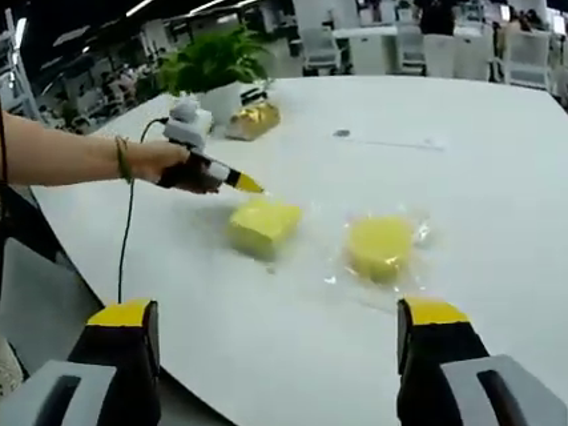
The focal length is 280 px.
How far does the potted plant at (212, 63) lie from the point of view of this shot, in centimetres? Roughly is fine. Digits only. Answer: 73
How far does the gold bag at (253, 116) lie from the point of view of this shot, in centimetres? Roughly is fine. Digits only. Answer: 72
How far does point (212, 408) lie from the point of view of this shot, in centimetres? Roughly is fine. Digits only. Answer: 23
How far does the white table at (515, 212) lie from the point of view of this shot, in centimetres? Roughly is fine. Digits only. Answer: 33
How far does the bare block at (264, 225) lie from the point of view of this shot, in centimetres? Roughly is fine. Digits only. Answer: 39
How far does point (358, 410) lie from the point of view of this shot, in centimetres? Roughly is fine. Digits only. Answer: 21
